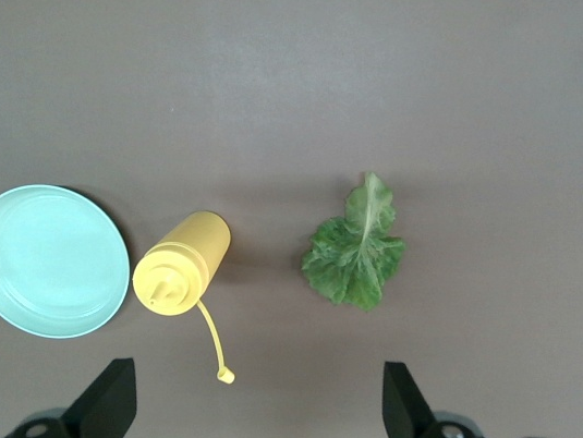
Question: If you measured from the camera, would the spot at (314, 325) or the spot at (401, 57) be closer?
Answer: the spot at (401, 57)

Question: Estimate the distance from the camera to the spot at (53, 129).
Answer: roughly 50.6 centimetres

Question: I want to know how far the spot at (400, 282) is from the camera.
Answer: roughly 54.2 centimetres

Question: the depth at the spot at (329, 275)?
Answer: roughly 52.9 centimetres

Question: how far away is the spot at (545, 335) from the camera in this shot
Answer: roughly 55.4 centimetres

Question: What's the distance to the spot at (20, 53) from the camera position?
Answer: roughly 48.7 centimetres

